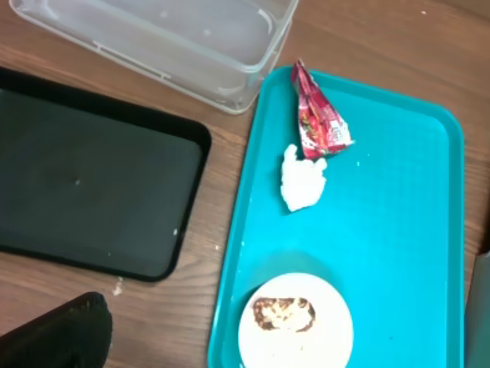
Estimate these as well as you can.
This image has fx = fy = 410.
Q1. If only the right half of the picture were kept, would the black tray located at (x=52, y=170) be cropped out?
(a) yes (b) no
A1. a

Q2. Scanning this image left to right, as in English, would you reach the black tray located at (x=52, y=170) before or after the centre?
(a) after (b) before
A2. b

